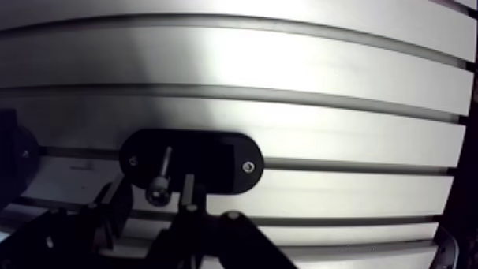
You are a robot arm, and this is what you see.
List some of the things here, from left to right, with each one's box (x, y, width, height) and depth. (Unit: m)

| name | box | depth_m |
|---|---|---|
| black oval plate | [119, 129, 145, 66] | 0.210 |
| metal bolt | [146, 147, 26, 60] | 0.172 |
| metal bolt | [242, 161, 13, 13] | 0.213 |

